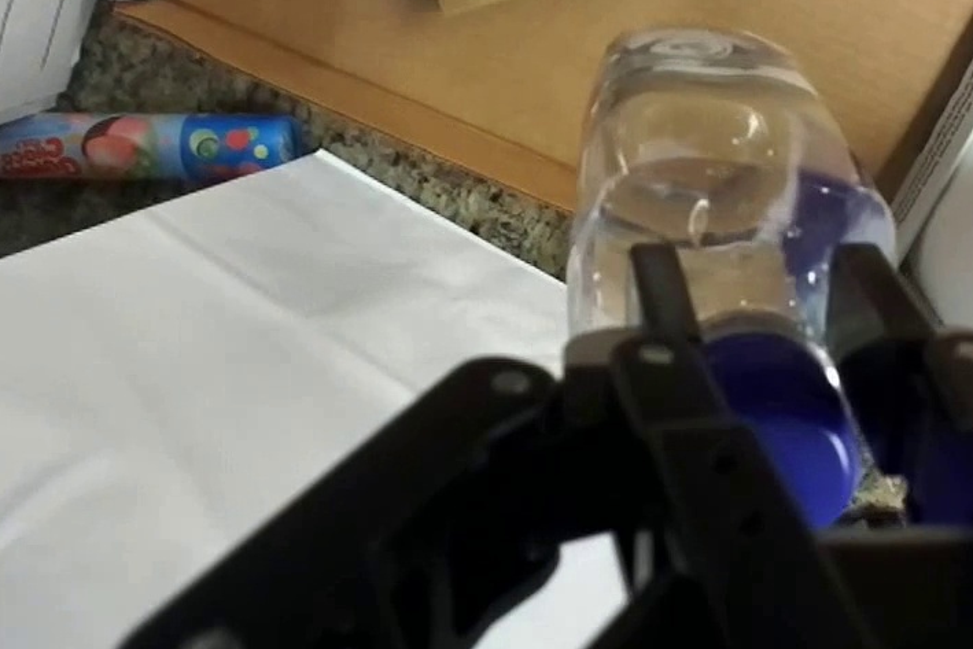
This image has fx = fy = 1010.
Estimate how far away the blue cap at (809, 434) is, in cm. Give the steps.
True span ~ 2.9 cm
Opposite edges: (739, 332), (852, 498)
Span in pixels = sqrt((852 - 739)**2 + (498 - 332)**2) = 201 px
Distance = focal length * true span / span in pixels = 1010 * 2.9 / 201 = 14.6 cm
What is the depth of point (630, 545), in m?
0.115
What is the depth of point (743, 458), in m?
0.099
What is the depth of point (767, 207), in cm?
18.9
